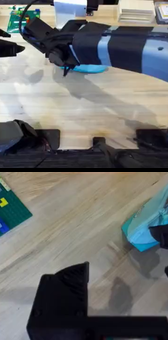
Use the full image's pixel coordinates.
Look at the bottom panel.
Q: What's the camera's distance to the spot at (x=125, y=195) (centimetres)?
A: 42.8 centimetres.
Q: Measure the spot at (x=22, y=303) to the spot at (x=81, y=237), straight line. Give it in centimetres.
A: 18.0 centimetres.
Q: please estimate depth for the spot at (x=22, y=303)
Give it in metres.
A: 0.323 metres.
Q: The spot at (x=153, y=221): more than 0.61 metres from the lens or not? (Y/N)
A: N.
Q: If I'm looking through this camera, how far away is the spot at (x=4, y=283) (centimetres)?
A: 32.8 centimetres.
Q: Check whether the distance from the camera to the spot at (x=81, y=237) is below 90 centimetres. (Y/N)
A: Y.
